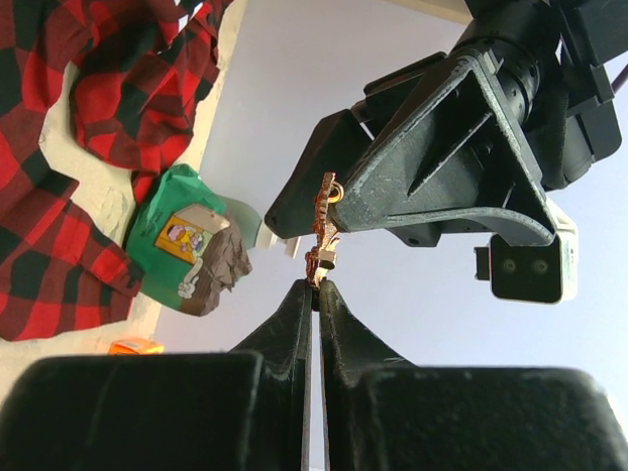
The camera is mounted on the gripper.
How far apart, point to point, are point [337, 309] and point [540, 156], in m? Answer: approximately 0.202 m
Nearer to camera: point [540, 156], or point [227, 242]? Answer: point [540, 156]
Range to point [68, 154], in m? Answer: approximately 0.336 m
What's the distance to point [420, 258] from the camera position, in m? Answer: approximately 0.704 m
